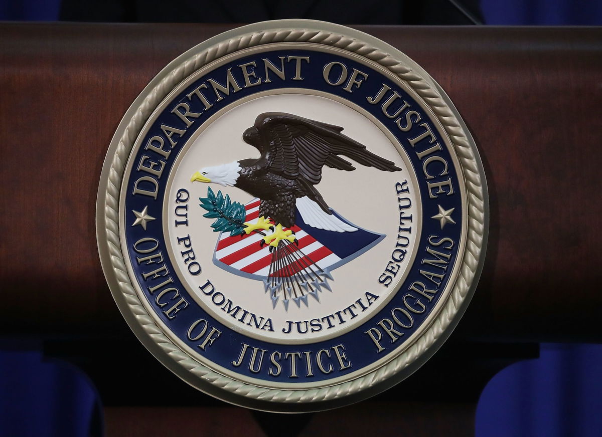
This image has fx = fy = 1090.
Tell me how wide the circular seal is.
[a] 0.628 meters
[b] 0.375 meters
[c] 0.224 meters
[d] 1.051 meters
b
